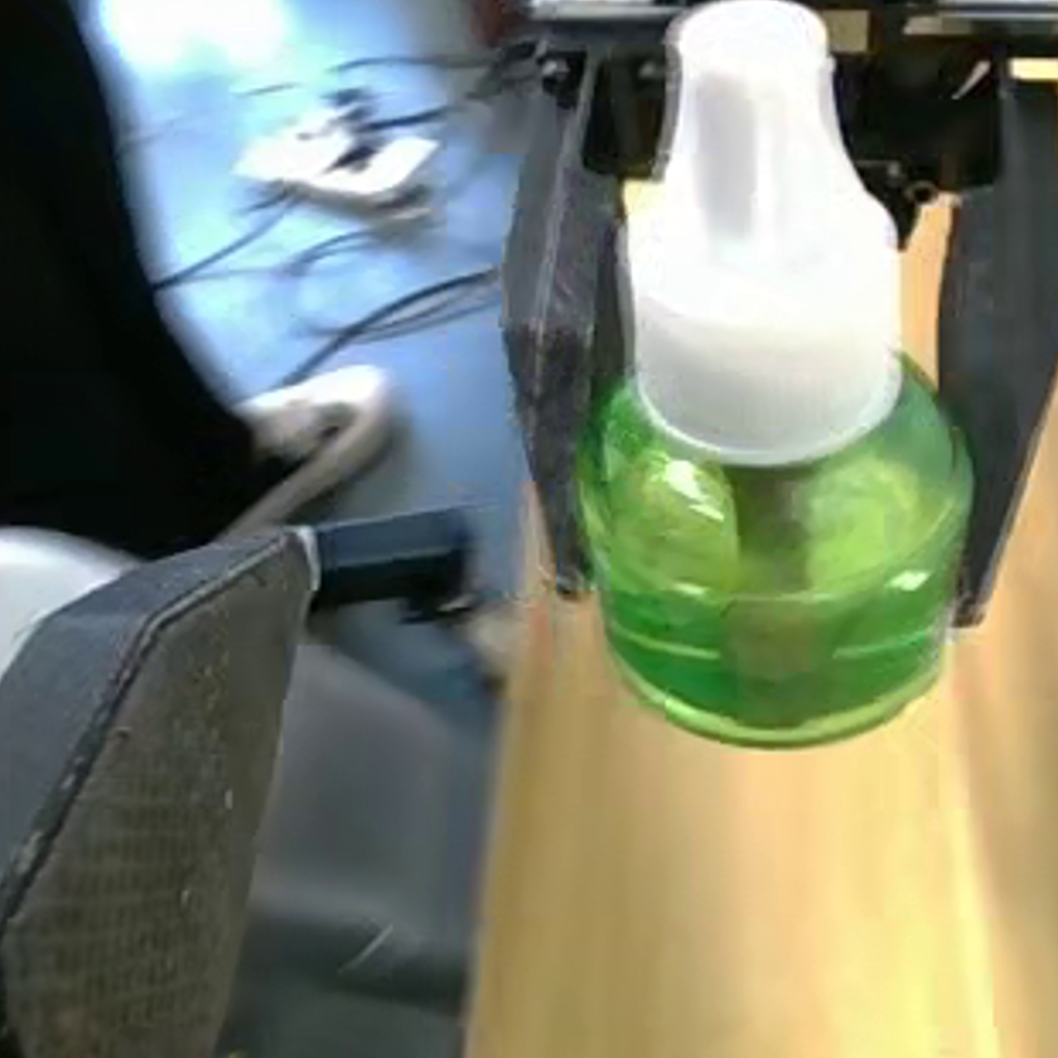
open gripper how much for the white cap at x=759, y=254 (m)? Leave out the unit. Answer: 0.024
